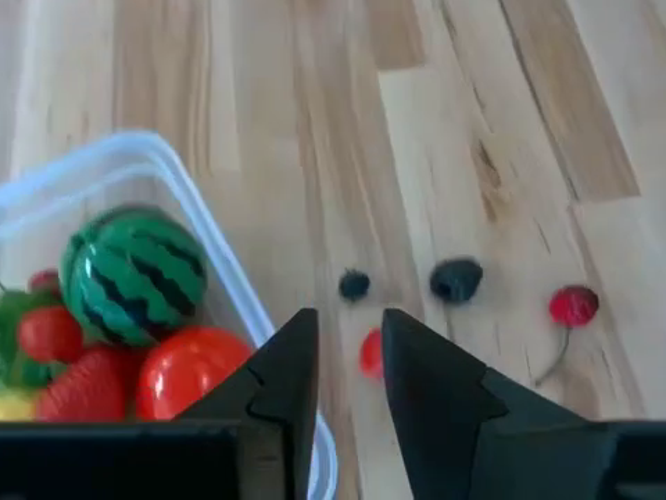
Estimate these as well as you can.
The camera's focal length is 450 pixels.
in this photo, which way does the small dark berry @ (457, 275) have to slide to end up at the small red cherry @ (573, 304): right or left? right
If the gripper moves 6 cm forward, will its fingertips undershoot the small dark berry? Yes or no? yes
Picture the gripper moving 17 cm forward the way it points: would its fingertips end up past the small red cherry? Yes or no? yes
